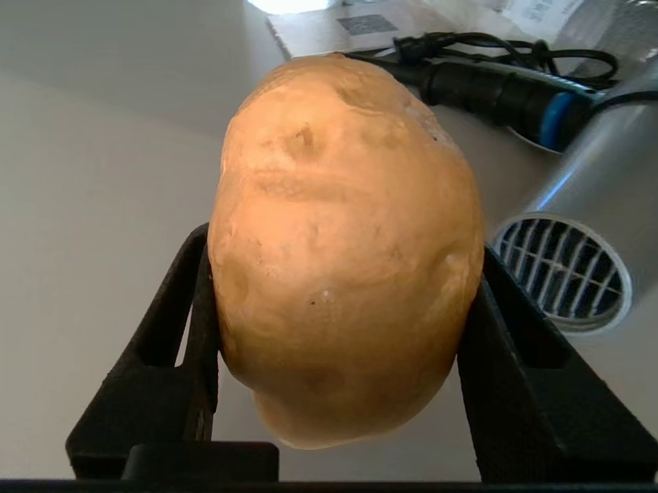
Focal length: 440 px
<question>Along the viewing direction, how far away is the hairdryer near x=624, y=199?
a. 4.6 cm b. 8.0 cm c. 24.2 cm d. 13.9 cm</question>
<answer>d</answer>
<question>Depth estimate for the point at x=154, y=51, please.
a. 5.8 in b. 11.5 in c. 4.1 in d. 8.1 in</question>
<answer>b</answer>
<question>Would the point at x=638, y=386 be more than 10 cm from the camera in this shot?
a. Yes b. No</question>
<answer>a</answer>
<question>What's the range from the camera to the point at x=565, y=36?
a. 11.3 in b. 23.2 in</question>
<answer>a</answer>
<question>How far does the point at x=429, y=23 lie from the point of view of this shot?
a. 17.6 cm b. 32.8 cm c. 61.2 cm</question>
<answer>b</answer>
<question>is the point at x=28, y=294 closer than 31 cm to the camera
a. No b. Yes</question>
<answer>b</answer>
